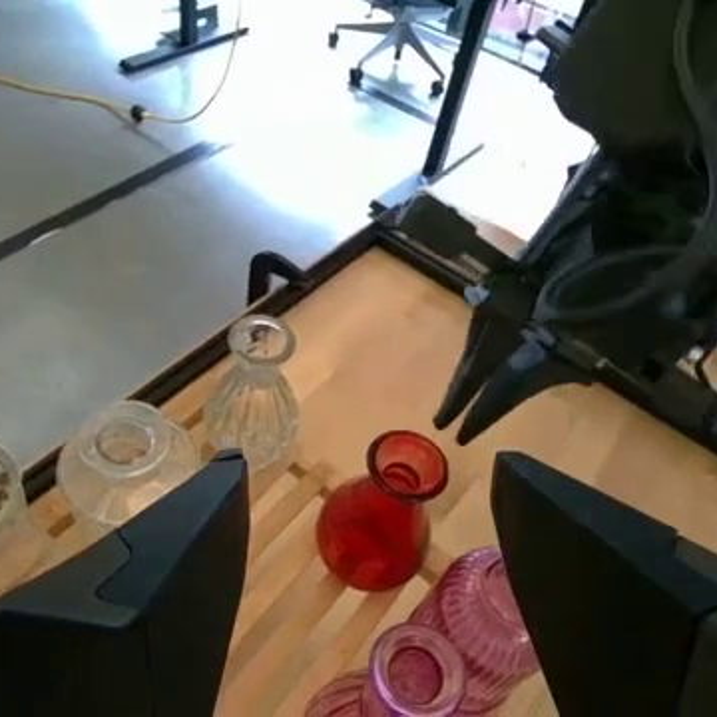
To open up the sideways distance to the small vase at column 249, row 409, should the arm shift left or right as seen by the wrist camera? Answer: right
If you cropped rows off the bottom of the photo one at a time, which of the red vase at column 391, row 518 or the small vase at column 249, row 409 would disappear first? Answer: the red vase
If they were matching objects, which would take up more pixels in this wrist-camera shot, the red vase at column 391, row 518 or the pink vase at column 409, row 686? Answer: the pink vase
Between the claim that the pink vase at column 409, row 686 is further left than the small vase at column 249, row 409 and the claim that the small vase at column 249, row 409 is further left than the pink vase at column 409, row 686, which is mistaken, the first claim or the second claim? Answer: the first claim
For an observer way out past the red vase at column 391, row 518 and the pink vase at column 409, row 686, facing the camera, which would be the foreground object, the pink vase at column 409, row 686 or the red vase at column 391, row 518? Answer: the red vase
